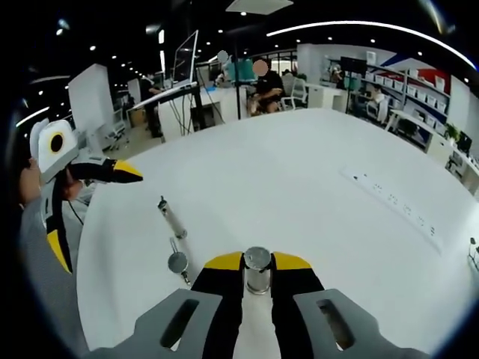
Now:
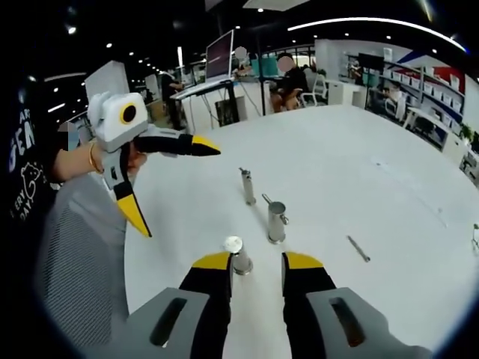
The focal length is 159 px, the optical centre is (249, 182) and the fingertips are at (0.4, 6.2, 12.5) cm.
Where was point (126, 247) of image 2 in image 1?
[78, 273]
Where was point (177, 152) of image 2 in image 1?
[104, 180]
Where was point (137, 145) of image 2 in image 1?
[71, 172]
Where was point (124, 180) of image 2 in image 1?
[53, 213]
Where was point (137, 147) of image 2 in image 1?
[72, 174]
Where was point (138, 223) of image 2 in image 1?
[60, 258]
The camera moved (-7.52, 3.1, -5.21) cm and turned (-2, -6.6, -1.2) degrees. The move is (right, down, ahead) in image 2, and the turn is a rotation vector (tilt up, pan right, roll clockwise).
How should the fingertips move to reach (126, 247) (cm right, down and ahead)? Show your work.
Same point in image 1: (78, 273)
Lens distortion: too large to triangulate
Estimated depth ≈ 20.4 cm
Right of the camera ≈ -22.1 cm
Down from the camera ≈ 11.8 cm
From the fingertips = (right, down, depth) − fingertips = (-22.1, 11.8, 20.4) − (0.4, 6.2, 12.5) = (-22.5, 5.6, 7.9) cm
Between the fingers? no
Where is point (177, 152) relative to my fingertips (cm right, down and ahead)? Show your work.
Same point in image 1: (104, 180)
Lens distortion: too large to triangulate
Estimated depth ≈ 22.1 cm
Right of the camera ≈ -10.9 cm
Down from the camera ≈ -4.5 cm
From the fingertips = (right, down, depth) − fingertips = (-10.9, -4.5, 22.1) − (0.4, 6.2, 12.5) = (-11.3, -10.7, 9.6) cm
Between the fingers? no
